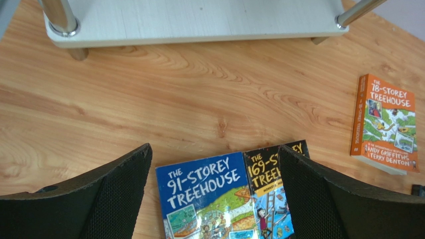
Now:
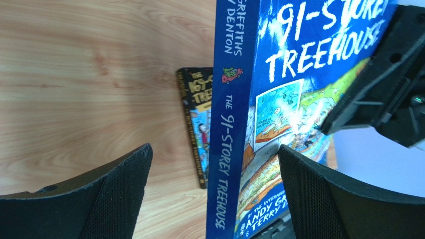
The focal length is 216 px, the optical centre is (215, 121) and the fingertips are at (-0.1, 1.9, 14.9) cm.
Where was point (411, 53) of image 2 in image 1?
out of view
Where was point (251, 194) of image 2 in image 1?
out of view
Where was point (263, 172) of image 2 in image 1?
out of view
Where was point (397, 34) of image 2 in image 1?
out of view
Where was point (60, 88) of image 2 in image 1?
[191, 143]
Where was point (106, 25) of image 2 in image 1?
[232, 101]
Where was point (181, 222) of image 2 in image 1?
out of view
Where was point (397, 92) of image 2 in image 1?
out of view
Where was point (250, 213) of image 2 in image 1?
out of view
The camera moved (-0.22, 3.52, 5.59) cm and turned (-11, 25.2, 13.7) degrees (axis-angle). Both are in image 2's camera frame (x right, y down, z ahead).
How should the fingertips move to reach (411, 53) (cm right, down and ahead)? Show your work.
Match in image 1: out of view, so can't triangulate
Depth ≈ 17.3 cm
Right of the camera ≈ 15.9 cm
Down from the camera ≈ -5.5 cm
Offset = (right, down, depth) − fingertips = (15.9, -5.5, 17.3) − (-0.1, 1.9, 14.9) = (16.0, -7.4, 2.4) cm
Would the fingertips close on that exact spot? no
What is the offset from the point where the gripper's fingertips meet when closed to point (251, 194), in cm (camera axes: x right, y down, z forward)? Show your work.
Match in image 1: out of view, so can't triangulate
Depth ≈ 13.5 cm
Right of the camera = (x − centre x) × depth ÷ focal length = (251 − 215) × 13.5 ÷ 216 = 2.2 cm
Down from the camera = (y − centre y) × depth ÷ focal length = (194 − 121) × 13.5 ÷ 216 = 4.6 cm
Offset = (right, down, depth) − fingertips = (2.2, 4.6, 13.5) − (-0.1, 1.9, 14.9) = (2.3, 2.7, -1.4) cm
Would the fingertips close on that exact spot? maybe
